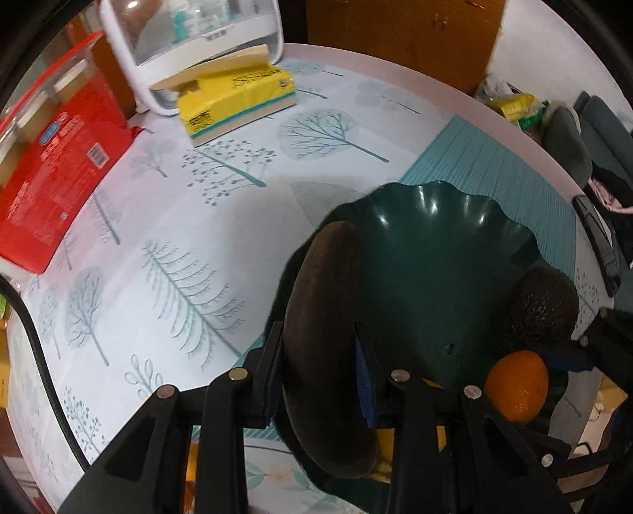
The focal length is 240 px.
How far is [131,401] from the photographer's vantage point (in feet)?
0.450

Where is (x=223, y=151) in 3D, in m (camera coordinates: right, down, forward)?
(-0.099, -0.126, 0.228)

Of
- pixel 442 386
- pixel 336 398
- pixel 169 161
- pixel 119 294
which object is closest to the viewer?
pixel 336 398

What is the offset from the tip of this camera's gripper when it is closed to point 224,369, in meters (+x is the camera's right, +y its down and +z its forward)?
(-0.062, 0.035, 0.019)

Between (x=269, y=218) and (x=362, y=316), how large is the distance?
10.6cm

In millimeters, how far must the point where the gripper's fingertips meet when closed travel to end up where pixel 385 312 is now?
51

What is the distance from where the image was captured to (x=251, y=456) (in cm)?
12.5

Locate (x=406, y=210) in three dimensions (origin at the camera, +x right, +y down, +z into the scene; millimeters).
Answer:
(67, -42, 166)

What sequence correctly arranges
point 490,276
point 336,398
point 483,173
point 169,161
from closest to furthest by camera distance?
point 336,398 → point 490,276 → point 483,173 → point 169,161

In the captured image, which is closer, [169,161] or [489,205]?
[489,205]

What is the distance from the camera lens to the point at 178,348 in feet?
0.509

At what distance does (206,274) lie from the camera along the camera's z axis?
176mm

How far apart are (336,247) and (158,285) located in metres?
0.155

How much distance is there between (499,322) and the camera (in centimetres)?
14.1

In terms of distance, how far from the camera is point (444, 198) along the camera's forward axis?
0.165 metres

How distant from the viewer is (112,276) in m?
0.181

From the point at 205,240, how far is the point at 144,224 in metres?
0.085

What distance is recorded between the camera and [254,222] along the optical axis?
0.625 ft

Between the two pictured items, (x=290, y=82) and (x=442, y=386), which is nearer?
(x=442, y=386)

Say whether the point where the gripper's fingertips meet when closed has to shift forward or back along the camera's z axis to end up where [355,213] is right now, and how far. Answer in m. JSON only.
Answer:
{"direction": "forward", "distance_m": 0.029}

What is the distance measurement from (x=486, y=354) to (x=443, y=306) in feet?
0.169

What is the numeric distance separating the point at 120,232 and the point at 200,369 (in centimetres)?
17.8

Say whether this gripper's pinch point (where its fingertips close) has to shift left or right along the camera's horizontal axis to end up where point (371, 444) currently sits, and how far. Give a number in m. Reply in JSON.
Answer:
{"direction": "right", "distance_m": 0.025}

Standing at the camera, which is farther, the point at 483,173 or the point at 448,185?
the point at 483,173

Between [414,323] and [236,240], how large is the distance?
0.475 feet

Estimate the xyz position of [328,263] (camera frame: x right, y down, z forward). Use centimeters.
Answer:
(0.6, -0.2, 11.3)

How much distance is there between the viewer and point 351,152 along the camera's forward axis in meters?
0.215
